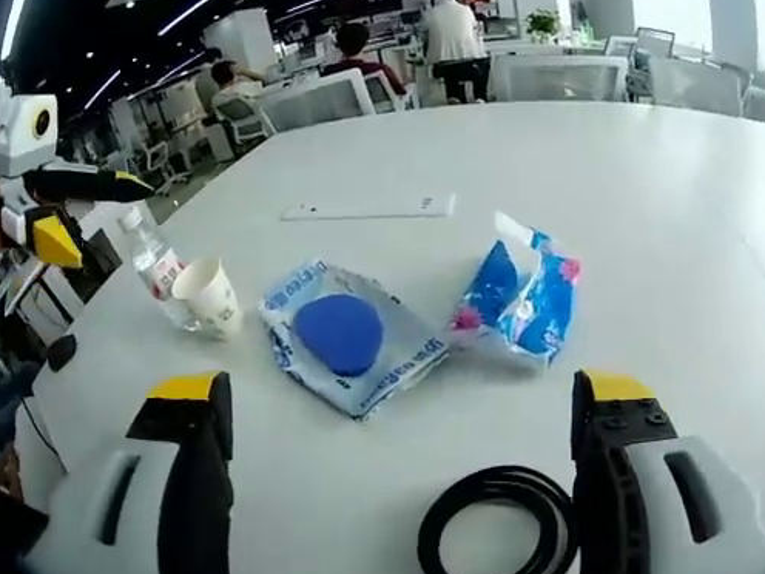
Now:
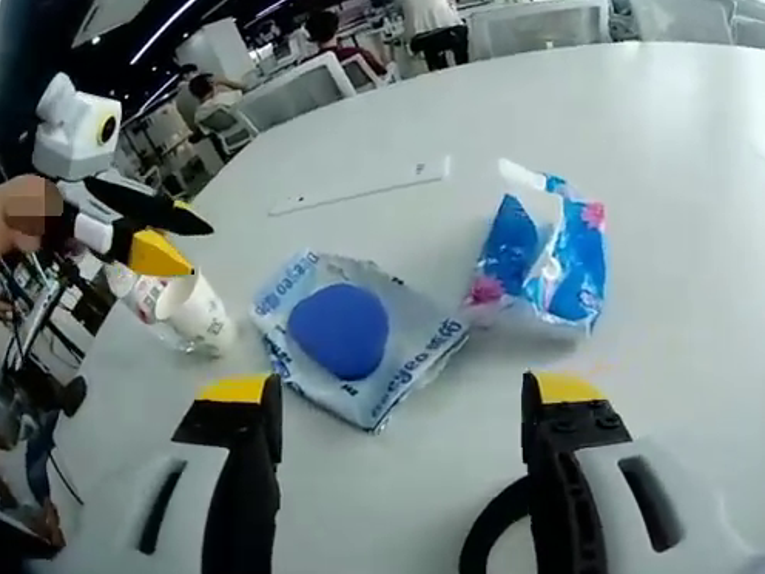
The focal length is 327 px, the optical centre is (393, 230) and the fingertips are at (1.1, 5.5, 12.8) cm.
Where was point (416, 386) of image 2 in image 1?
[401, 387]
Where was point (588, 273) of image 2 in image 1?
[554, 318]
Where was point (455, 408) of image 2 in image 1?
[431, 409]
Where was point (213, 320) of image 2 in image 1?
[226, 307]
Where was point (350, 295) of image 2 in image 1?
[352, 305]
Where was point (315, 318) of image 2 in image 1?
[318, 320]
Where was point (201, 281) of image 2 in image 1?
[220, 271]
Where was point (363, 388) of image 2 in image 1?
[355, 383]
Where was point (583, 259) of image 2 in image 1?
[553, 305]
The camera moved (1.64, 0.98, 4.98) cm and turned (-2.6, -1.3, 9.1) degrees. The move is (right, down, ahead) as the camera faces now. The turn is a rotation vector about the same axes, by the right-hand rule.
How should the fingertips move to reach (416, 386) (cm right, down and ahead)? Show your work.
Match in image 1: (401, 387)
Lens distortion: too large to triangulate
Depth ≈ 20.4 cm
Right of the camera ≈ 1.6 cm
Down from the camera ≈ 10.6 cm
From the fingertips = (right, down, depth) − fingertips = (1.6, 10.6, 20.4) − (1.1, 5.5, 12.8) = (0.5, 5.1, 7.6) cm
If I closed now, would that point be between the fingertips? no
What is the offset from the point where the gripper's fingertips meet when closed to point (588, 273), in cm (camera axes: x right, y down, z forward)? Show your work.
Match in image 1: (554, 318)
Lens distortion: too large to triangulate
Depth ≈ 20.3 cm
Right of the camera ≈ 13.9 cm
Down from the camera ≈ 3.1 cm
From the fingertips = (right, down, depth) − fingertips = (13.9, 3.1, 20.3) − (1.1, 5.5, 12.8) = (12.8, -2.4, 7.5) cm
If I closed now, would that point be between the fingertips? no
